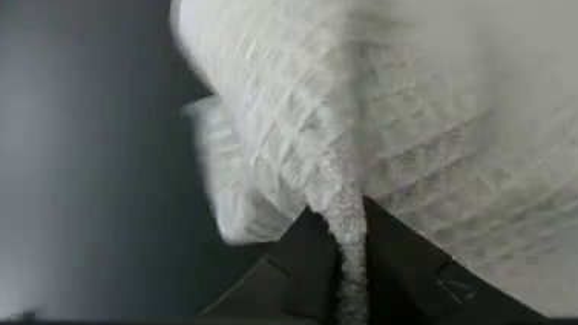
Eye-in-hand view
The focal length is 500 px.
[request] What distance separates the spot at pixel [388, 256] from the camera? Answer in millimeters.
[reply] 77 mm
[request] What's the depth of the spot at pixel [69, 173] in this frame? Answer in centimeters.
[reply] 27.9 cm
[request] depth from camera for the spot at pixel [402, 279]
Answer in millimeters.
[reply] 69 mm
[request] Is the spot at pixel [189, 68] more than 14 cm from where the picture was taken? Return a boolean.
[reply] true
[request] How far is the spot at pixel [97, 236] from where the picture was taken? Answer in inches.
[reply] 10.6 in
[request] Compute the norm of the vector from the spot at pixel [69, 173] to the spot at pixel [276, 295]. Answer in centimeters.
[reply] 24.6 cm
